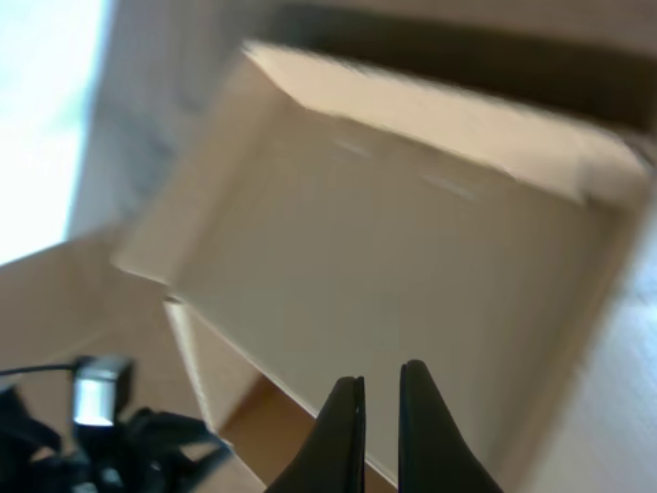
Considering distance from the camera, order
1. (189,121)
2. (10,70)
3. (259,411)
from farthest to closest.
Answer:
(10,70), (189,121), (259,411)

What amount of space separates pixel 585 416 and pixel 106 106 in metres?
0.50

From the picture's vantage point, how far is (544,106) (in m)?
0.16

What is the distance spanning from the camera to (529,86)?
0.16m

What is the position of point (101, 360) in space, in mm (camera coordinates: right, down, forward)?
(-173, 88, 357)

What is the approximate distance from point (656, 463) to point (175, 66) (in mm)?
386

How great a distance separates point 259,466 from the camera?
31.5 cm

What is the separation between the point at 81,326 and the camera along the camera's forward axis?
1.03m

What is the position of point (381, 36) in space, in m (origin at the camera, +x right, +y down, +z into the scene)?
(0.025, -0.096, 0.201)

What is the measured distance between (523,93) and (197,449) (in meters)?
0.35

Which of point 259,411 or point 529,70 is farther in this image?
point 259,411

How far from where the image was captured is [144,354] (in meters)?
0.90

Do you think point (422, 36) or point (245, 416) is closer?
point (422, 36)

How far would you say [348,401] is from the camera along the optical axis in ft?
0.25

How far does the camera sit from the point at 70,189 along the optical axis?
75.0cm

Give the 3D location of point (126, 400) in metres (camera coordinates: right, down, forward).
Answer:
(-0.158, 0.121, 0.364)

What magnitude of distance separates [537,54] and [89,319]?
43.20 inches

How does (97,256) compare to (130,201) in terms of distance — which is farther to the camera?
(97,256)

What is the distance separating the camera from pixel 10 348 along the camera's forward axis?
0.96 metres

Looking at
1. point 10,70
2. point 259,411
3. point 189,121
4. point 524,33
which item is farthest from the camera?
point 10,70

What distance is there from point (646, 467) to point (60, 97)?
1.928 ft

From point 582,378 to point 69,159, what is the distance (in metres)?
0.69

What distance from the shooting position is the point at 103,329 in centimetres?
105.1
